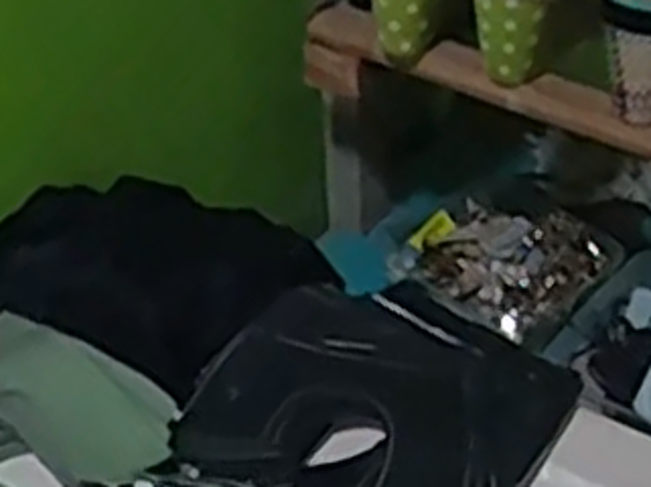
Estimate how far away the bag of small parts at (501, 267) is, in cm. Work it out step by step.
Opposite edges: (430, 215), (577, 305)
True span: about 14.4 cm
Apparent span = sqrt((577 - 430)^2 + (305 - 215)^2) = 172 px
Focal length: about 1290 px
Distance from the camera = focal length * true span / apparent span = 1290 * 14.4 / 172 = 108.0 cm
